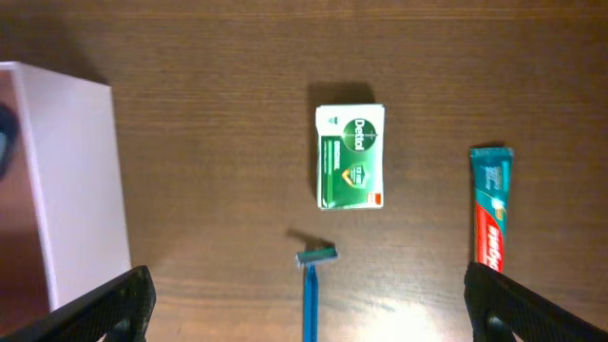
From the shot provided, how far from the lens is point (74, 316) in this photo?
0.066m

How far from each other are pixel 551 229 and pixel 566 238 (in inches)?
0.71

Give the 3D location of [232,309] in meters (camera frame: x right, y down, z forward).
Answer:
(-0.069, 0.139, 0.306)

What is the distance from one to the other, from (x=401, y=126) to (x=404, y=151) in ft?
0.076

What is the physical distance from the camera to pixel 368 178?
0.263m

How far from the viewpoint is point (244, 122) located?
28.7cm

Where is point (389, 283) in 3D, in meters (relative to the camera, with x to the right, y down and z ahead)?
(0.087, 0.112, 0.301)

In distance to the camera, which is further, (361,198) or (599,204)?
(599,204)

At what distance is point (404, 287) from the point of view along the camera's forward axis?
301 mm

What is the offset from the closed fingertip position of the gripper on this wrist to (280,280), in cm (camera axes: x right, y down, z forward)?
(-2.0, 7.4, 20.7)

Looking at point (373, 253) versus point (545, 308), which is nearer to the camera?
point (545, 308)

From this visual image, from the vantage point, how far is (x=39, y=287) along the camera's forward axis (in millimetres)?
301

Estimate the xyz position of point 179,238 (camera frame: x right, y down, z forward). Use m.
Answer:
(-0.119, 0.067, 0.299)

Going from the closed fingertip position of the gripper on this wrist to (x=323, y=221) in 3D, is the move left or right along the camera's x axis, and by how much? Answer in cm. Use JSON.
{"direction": "right", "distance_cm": 2.1}

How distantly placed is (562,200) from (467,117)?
0.123 meters

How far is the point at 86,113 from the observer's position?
0.244 m

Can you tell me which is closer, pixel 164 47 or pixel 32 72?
pixel 32 72

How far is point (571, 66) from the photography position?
0.278 meters

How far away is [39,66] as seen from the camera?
281mm

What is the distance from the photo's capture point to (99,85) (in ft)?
0.861

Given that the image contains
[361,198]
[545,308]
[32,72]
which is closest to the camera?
[545,308]

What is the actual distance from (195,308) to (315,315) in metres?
0.120

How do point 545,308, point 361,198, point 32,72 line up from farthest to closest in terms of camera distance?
point 361,198 > point 32,72 > point 545,308

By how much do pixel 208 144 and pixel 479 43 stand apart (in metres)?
0.265

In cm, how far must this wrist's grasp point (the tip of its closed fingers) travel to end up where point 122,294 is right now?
4.9

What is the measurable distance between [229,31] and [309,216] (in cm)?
18.5

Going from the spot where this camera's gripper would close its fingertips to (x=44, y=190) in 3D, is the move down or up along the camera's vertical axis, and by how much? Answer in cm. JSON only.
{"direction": "up", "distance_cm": 2.1}
